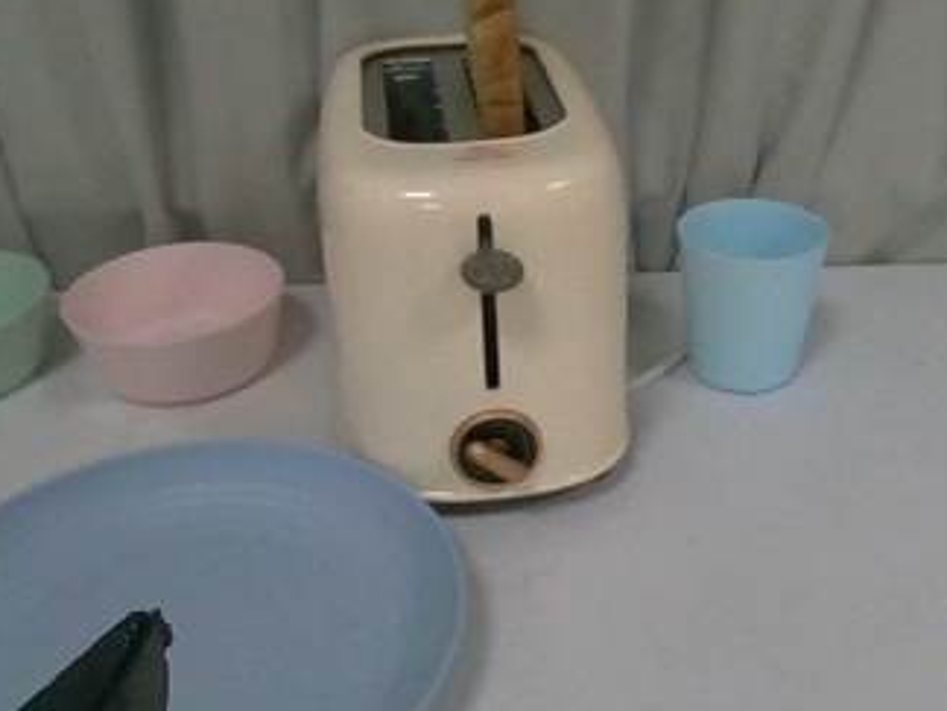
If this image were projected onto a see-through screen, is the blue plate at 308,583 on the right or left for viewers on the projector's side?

Left

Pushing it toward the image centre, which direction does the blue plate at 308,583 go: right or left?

Right

